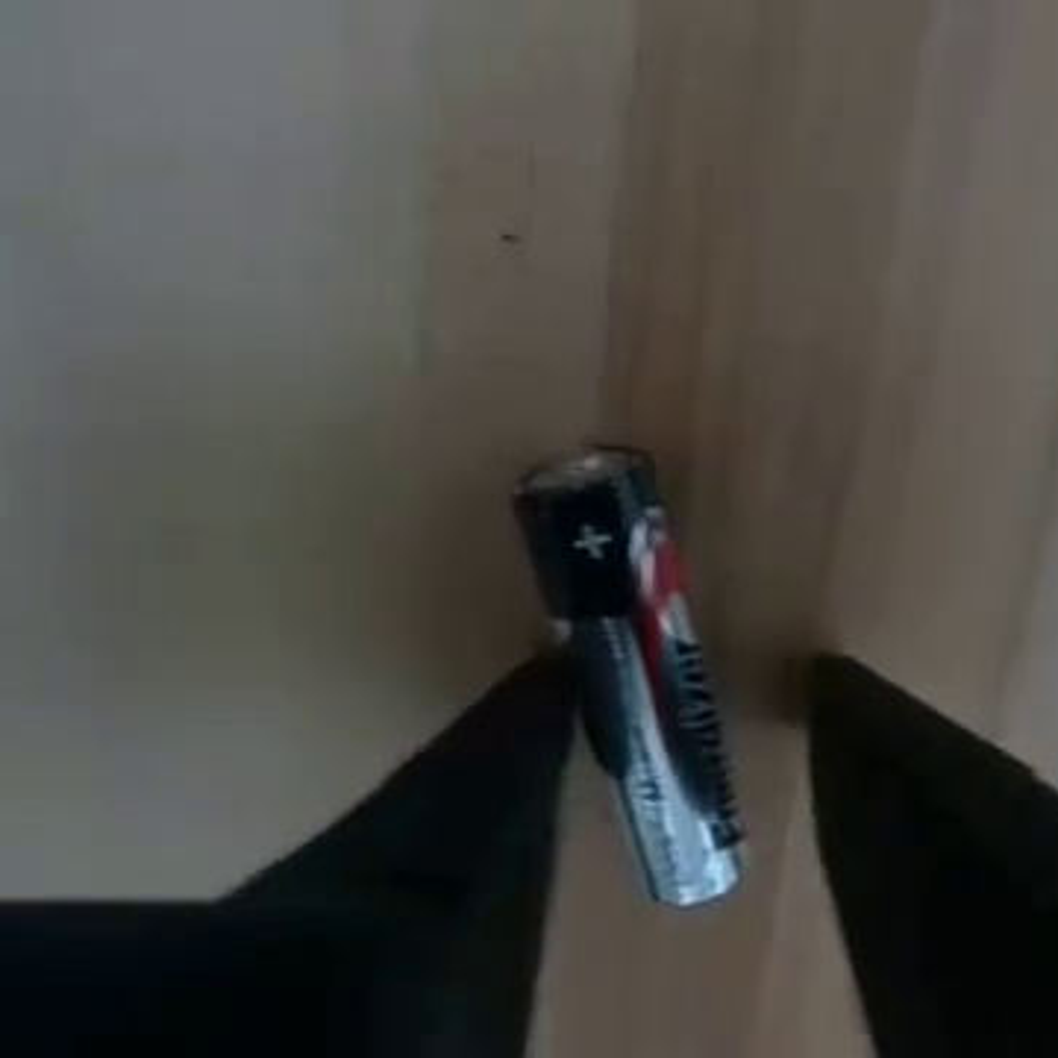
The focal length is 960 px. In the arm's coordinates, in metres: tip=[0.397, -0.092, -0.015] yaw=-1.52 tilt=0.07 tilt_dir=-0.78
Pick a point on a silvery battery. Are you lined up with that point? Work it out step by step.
Silvery battery: at (592, 512)
Going straight down, the gripper lands at: (660, 699)
Error right in the image ≈ -0.010 m
Error up in the image ≈ 0.028 m
Image right, in the arm's axes = (cos(yaw), sin(yaw)) = (cos(-1.52), sin(-1.52)) = (0.051, -0.999)
Image up, in the arm's axes = (-sin(yaw), cos(yaw)) = (0.999, 0.051)
Move = error right × image right + error up × image up = -0.010 × (0.051, -0.999) + 0.028 × (0.999, 0.051) = (0.027, 0.011) m
Target = tip + move = (0.397, -0.092) + (0.027, 0.011) = (0.424, -0.081) m
Length of the move = √(0.027² + 0.011²) = 0.029 m
Lined up (within 0.02 m)? 0.029 ≥ 0.02, so no
